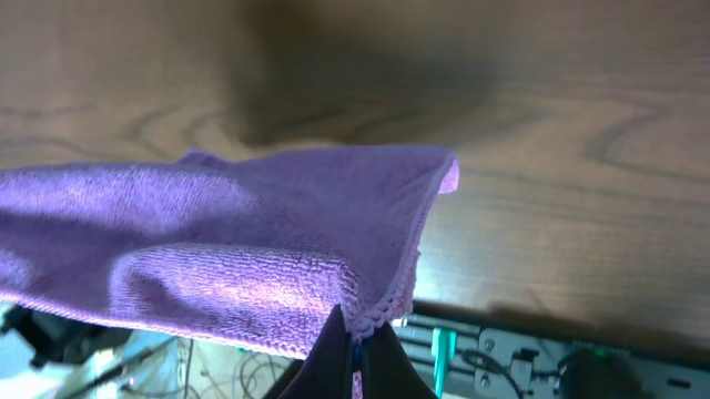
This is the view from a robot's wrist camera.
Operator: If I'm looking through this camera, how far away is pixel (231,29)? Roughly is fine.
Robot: From where the picture was taken, pixel (231,29) is about 41 cm away.
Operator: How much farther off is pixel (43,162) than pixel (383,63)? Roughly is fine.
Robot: Along the optical axis, pixel (43,162) lies beyond pixel (383,63) by 19 cm.
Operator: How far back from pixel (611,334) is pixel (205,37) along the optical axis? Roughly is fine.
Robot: The front-to-back separation from pixel (611,334) back to pixel (205,37) is 10 cm.
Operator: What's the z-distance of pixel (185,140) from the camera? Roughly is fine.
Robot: Pixel (185,140) appears at a camera distance of 46 cm.
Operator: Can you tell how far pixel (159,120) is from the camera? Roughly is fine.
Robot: Pixel (159,120) has a depth from the camera of 47 cm.
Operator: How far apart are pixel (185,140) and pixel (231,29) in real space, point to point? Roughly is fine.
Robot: A straight line from pixel (185,140) to pixel (231,29) would be 15 cm long.
